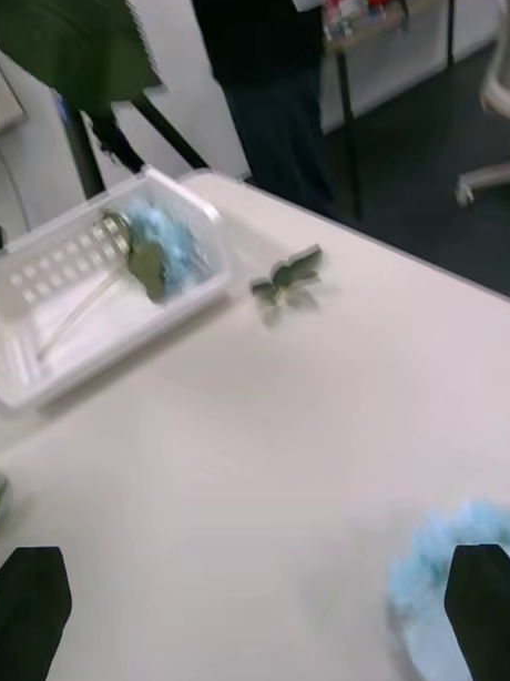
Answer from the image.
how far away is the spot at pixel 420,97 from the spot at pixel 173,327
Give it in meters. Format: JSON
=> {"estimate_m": 2.810}
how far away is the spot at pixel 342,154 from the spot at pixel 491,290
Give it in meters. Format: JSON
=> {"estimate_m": 1.331}
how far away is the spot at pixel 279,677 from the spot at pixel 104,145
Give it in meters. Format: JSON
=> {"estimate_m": 1.057}
